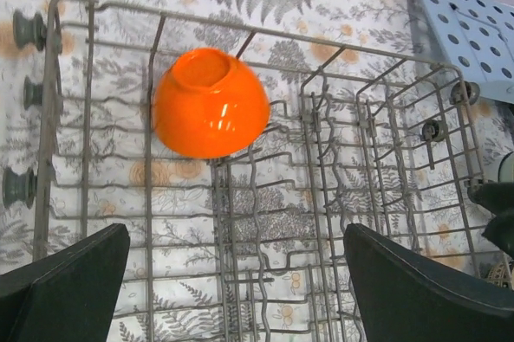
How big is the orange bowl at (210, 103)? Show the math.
Actual size ≈ 10.1 cm
Opposite edges: (172, 149), (245, 66)
Size in the image = √((245 - 172)² + (149 - 66)²) = 111 px
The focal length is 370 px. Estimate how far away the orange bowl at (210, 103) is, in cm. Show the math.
Depth = focal length × actual size / size in the image = 370 × 10.1 / 111 = 33.7 cm
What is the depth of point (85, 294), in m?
0.107
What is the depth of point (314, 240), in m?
0.417
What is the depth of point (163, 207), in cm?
36.6
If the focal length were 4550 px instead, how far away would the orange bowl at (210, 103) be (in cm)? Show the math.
Depth = focal length × actual size / size in the image = 4550 × 10.1 / 111 = 414.0 cm
